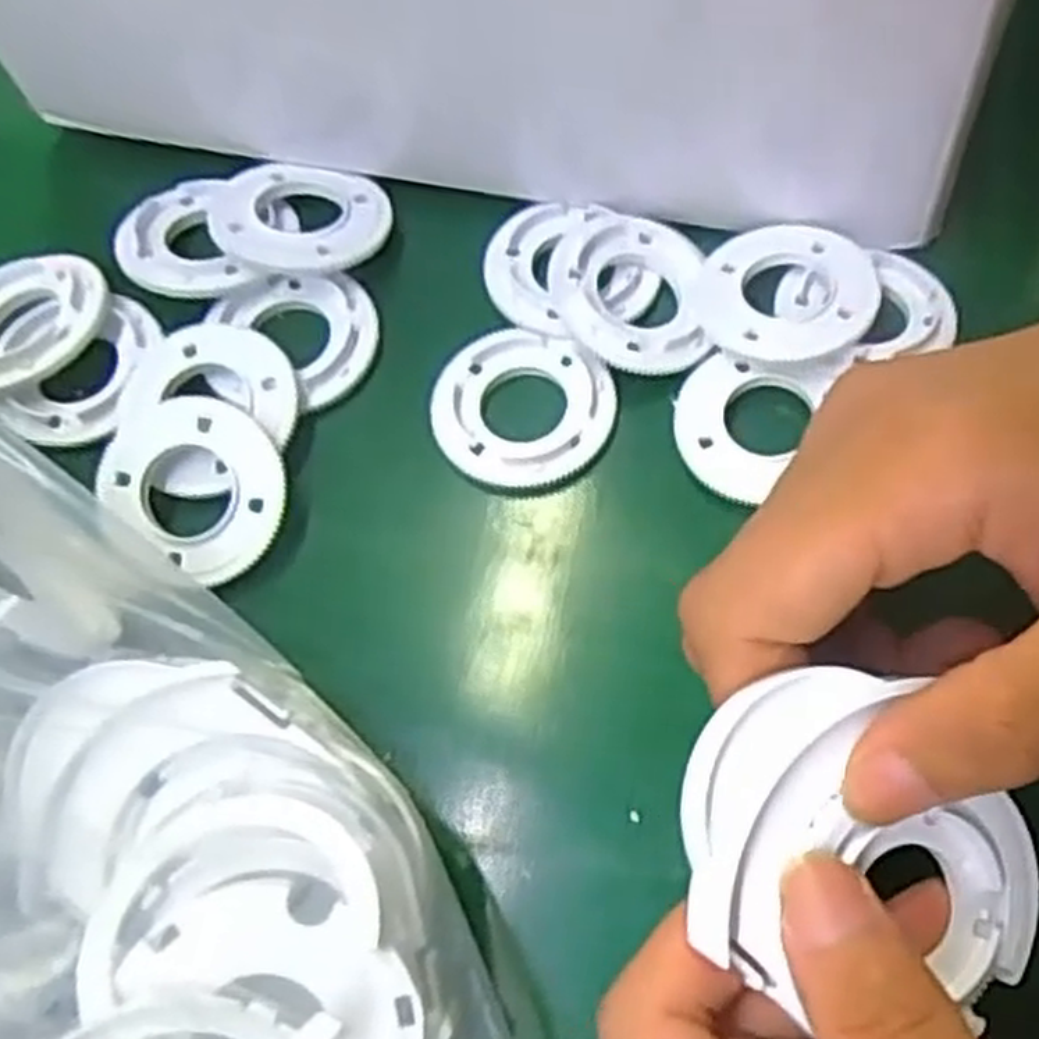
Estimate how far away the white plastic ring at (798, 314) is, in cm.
26.7
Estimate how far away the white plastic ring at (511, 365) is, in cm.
26.3
